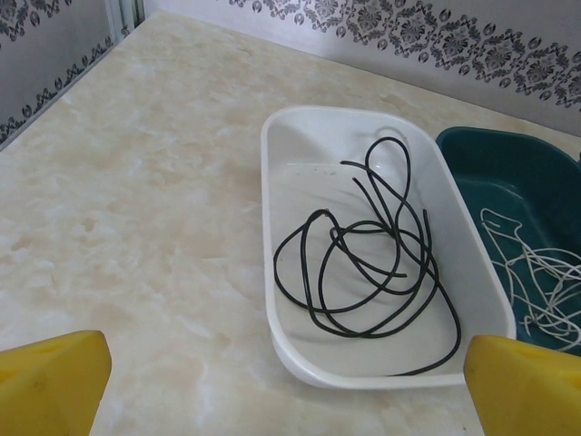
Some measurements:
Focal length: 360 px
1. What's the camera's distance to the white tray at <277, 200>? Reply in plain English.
I'd estimate 33.8 centimeters.
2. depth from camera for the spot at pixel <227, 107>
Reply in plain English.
Somewhere near 41.3 centimeters.
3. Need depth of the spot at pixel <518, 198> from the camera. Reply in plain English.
About 40.4 centimeters from the camera.
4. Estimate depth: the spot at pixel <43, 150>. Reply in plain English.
Roughly 32.7 centimeters from the viewpoint.
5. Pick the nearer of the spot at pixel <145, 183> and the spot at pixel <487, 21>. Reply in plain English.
It looks like the spot at pixel <145, 183> is nearer.
